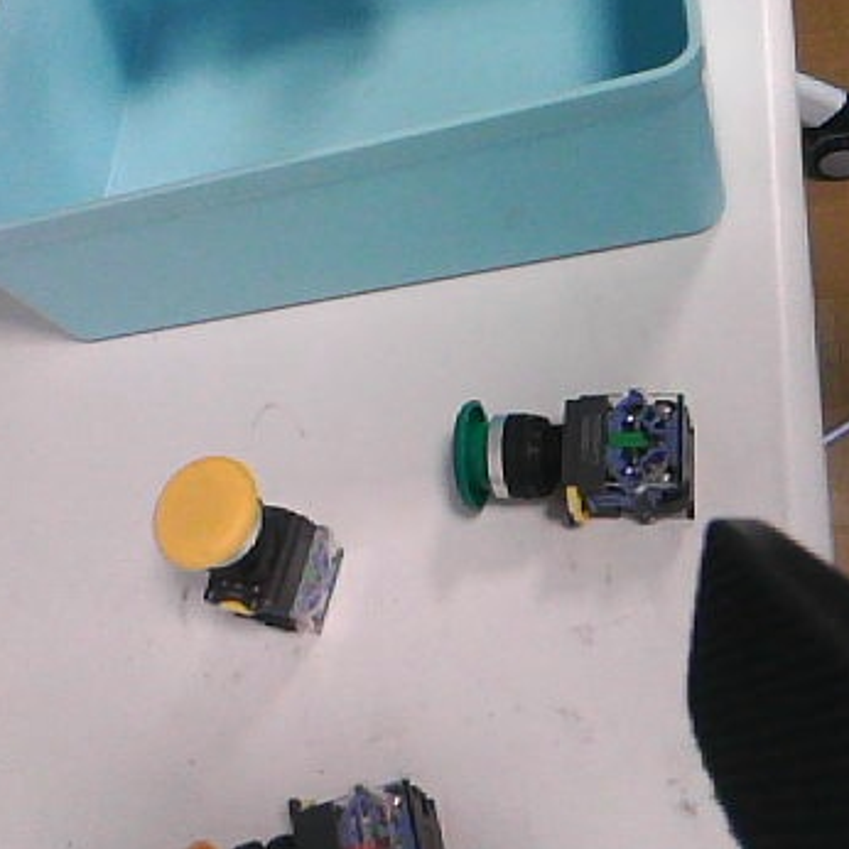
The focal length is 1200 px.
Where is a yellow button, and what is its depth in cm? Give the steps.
Pixel: (207, 511)
Opposite edges: (208, 457), (208, 568)
Apparent size = 568 − 457 = 111 px
Actual size ≈ 3.6 cm
Distance from the camera = focal length × actual size / apparent size = 1200 × 3.6 / 111 = 38.9 cm
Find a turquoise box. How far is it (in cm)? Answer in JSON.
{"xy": [207, 131], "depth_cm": 58.6}
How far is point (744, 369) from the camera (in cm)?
40.8
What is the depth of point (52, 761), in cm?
43.6
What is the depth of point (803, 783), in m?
0.088
